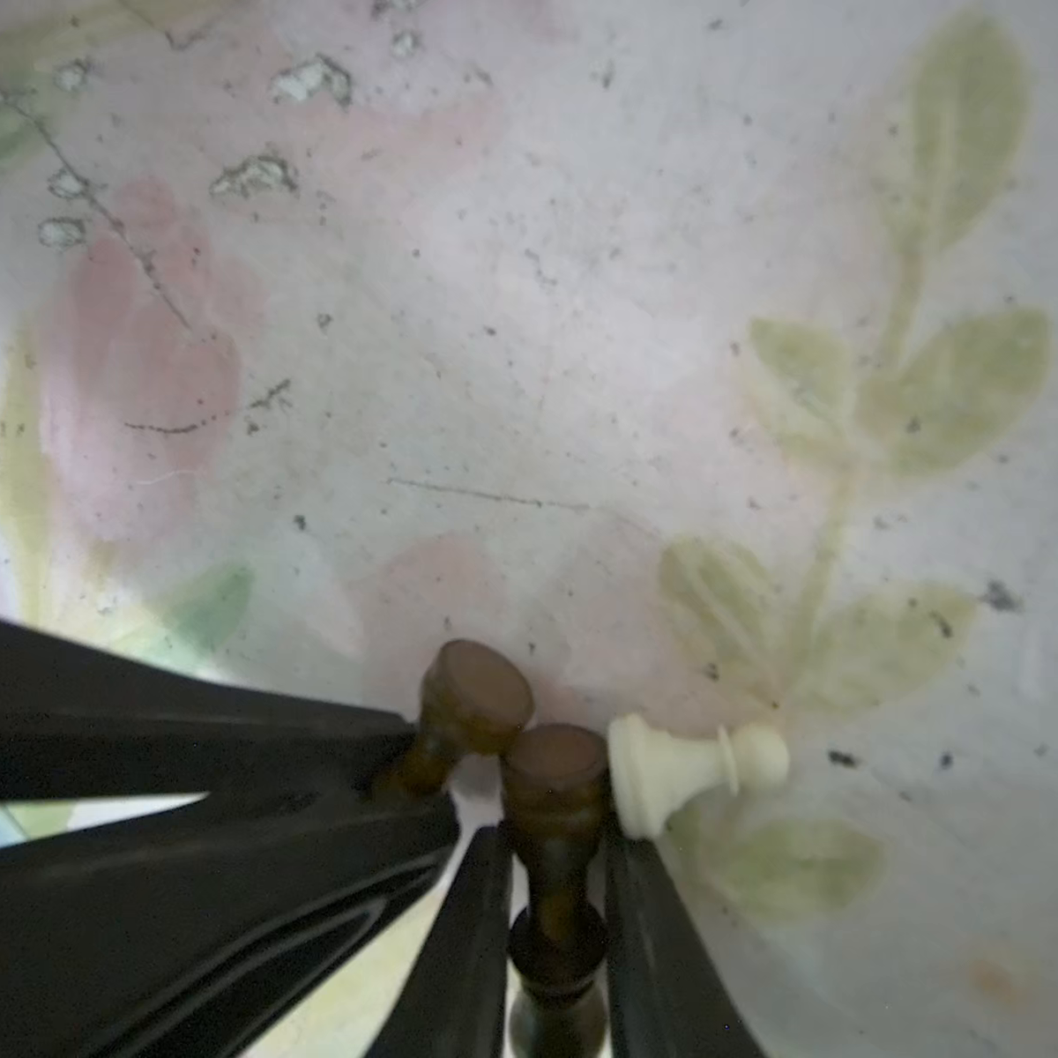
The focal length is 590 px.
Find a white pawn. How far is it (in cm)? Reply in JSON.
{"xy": [662, 765], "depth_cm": 8.6}
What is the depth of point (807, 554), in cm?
8.3
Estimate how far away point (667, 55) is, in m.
0.084
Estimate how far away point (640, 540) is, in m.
0.092
